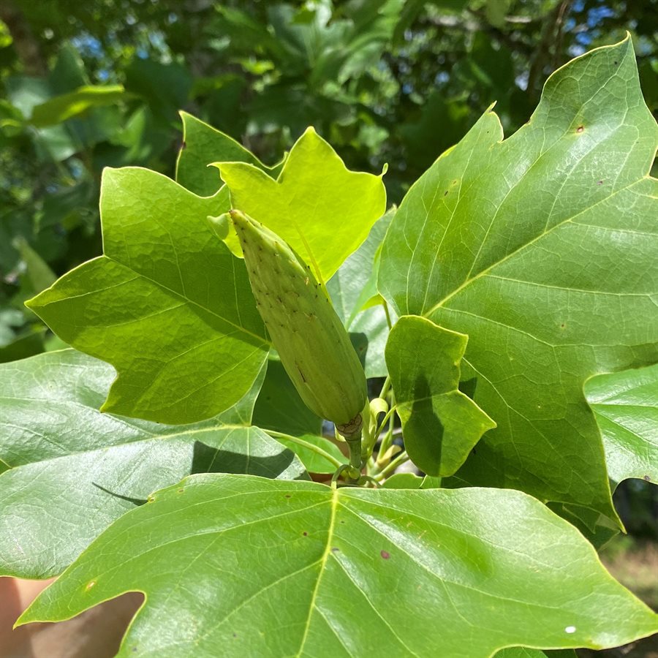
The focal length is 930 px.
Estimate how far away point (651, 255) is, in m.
0.213
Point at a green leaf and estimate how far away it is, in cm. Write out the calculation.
Location: (161, 303)
Endpoints: (117, 169), (198, 420)
Span in the image = √((198 - 117)² + (420 - 169)²) = 264 px
Physical span ≈ 6.8 cm
Depth = focal length · physical span / span in the image = 930 · 6.8 / 264 = 24.0 cm
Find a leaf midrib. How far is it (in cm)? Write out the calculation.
Location: (188, 300)
Endpoints: (103, 255), (268, 343)
Span in the image = √((268 - 103)² + (343 - 255)²) = 187 px
Physical span ≈ 5.0 cm
Depth = focal length · physical span / span in the image = 930 · 5.0 / 187 = 24.9 cm
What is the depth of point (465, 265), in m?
0.236
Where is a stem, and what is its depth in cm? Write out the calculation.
Location: (306, 446)
Endpoints: (265, 430), (342, 463)
Span in the image = √((342 - 265)² + (463 - 430)²) = 84 px
Physical span ≈ 2.4 cm
Depth = focal length · physical span / span in the image = 930 · 2.4 / 84 = 26.6 cm
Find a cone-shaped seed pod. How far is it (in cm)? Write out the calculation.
Location: (303, 327)
Endpoints: (237, 210), (356, 432)
Span in the image = √((356 - 237)² + (432 - 210)²) = 252 px
Physical span ≈ 6.1 cm
Depth = focal length · physical span / span in the image = 930 · 6.1 / 252 = 22.5 cm
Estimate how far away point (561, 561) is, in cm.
20.2
